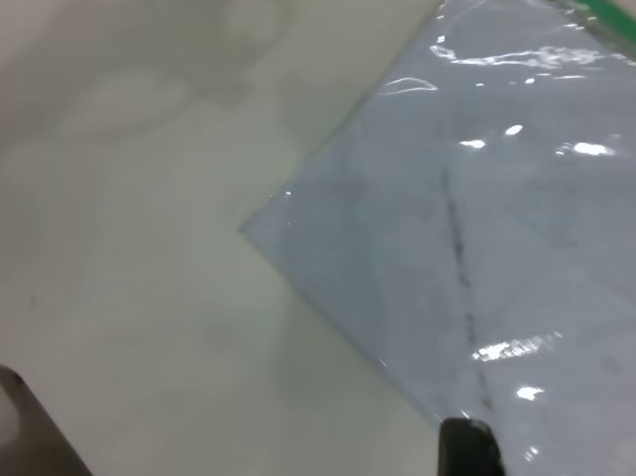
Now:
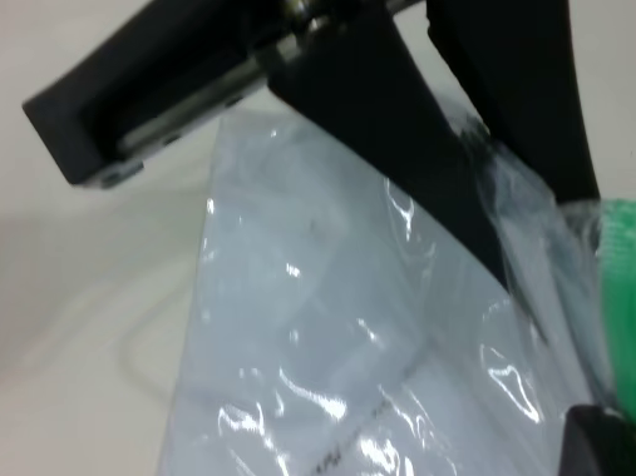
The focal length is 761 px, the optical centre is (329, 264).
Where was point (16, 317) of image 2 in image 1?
[123, 142]
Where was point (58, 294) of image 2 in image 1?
[146, 118]
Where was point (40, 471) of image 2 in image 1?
[193, 212]
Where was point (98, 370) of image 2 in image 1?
[200, 148]
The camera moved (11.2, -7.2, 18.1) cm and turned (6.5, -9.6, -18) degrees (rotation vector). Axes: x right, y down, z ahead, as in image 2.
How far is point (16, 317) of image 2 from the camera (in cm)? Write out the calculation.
Same point in image 1: (123, 142)
Lens distortion: small
Without the rotation = (123, 142) rotated by (-6.5, 9.6, 18) degrees = (287, 195)
Parallax in x = 287 - 16 = 271 px
Pixels from centre = 287 - 329 = -42 px
Depth = (focal length · move right - pixels from centre · move ahead) / parallax = (761 · 11.2 - (-42) · 18.1) / 271 = (8523.2 - (-760.2)) / 271 = 9283.4 / 271 = 34.3 cm
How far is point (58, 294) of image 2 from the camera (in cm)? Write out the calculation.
Same point in image 1: (146, 118)
Lens distortion: small
Without the rotation = (146, 118) rotated by (-6.5, 9.6, 18) degrees = (315, 179)
Parallax in x = 315 - 58 = 257 px
Pixels from centre = 315 - 329 = -14 px
Depth = (focal length · move right - pixels from centre · move ahead) / parallax = (761 · 11.2 - (-14) · 18.1) / 257 = (8523.2 - (-253.4)) / 257 = 8776.6 / 257 = 34.2 cm
